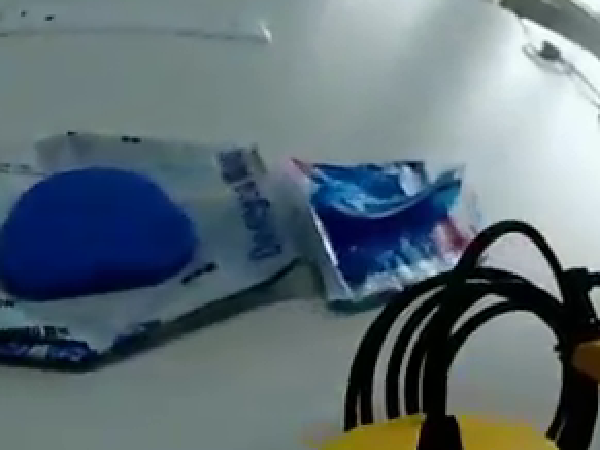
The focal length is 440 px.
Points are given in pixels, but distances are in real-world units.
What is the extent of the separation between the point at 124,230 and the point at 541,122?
0.576 meters

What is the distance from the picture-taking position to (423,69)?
0.519 metres

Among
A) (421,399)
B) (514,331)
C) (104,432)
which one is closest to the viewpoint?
(421,399)

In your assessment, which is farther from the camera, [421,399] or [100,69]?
[100,69]

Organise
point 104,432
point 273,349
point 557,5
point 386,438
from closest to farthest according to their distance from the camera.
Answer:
point 386,438, point 104,432, point 273,349, point 557,5

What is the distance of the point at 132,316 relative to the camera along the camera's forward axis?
0.630 ft

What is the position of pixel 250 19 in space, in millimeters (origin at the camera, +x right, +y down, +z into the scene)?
(-67, -226, 454)

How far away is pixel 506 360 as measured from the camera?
0.803 feet

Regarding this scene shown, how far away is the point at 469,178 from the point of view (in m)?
0.377

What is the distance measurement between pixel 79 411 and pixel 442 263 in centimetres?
23.6

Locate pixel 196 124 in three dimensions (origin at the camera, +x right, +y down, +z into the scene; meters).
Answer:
(-0.078, -0.071, 0.308)

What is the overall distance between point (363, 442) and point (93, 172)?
0.209m

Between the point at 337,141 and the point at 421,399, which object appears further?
the point at 337,141

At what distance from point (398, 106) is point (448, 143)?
0.209 feet

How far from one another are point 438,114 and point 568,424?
0.369m

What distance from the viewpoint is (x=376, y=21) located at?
58.7 cm

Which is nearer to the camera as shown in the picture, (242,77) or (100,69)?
(100,69)

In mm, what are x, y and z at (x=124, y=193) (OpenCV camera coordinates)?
(-99, -17, 230)

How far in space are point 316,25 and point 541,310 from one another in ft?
1.485

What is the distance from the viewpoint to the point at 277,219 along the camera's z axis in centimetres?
23.8

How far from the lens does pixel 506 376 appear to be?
236 mm

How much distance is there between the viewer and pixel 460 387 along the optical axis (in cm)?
22.4

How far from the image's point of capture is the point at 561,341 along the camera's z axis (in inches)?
5.77
